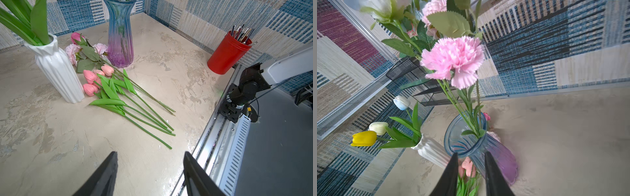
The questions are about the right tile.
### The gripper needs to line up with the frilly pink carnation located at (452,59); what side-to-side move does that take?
left: 2.0 cm

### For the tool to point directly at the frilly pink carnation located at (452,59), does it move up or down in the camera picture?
up

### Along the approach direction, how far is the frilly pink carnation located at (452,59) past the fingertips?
4.9 cm

